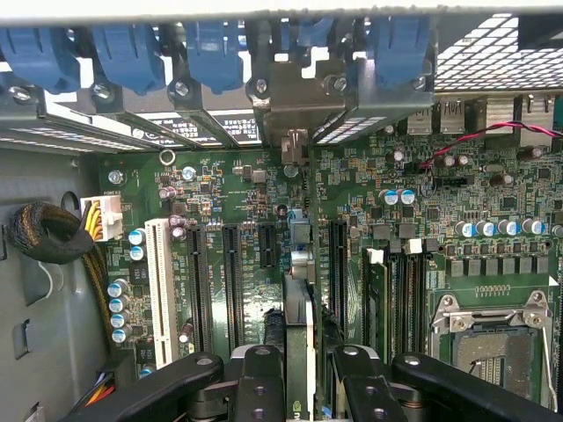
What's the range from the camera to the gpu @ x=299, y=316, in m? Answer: approx. 0.131 m
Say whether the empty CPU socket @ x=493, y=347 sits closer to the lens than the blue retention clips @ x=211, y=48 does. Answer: no
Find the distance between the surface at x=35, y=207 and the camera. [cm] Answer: approx. 14.5 cm
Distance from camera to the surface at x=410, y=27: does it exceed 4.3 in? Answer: no
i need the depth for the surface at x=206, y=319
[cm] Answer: approx. 20.5 cm
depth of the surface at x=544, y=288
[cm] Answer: approx. 21.0 cm
